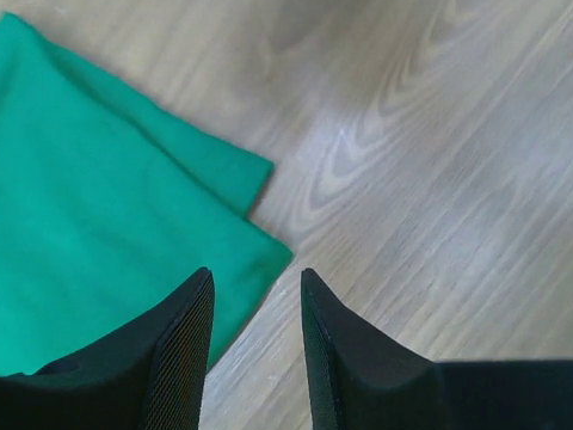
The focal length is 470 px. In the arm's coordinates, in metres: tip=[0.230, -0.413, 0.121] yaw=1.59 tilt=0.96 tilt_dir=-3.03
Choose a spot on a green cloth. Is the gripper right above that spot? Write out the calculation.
Green cloth: pixel (54, 202)
Spot straight below the gripper: (288, 263)
Error right in the picture ≈ -0.122 m
Error up in the picture ≈ 0.034 m
Picture right, in the arm's axes = (cos(yaw), sin(yaw)) = (cos(1.59), sin(1.59)) = (-0.019, 1.000)
Picture up, in the arm's axes = (-sin(yaw), cos(yaw)) = (-1.000, -0.019)
Move = error right × picture right + error up × picture up = -0.122 × (-0.019, 1.000) + 0.034 × (-1.000, -0.019) = (-0.032, -0.123) m
Goal = tip + move = (0.230, -0.413) + (-0.032, -0.123) = (0.198, -0.536) m
Distance to move = √((-0.032)² + (-0.123)²) = 0.127 m
Lined up (within 0.02 m)? 0.127 ≥ 0.02, so no
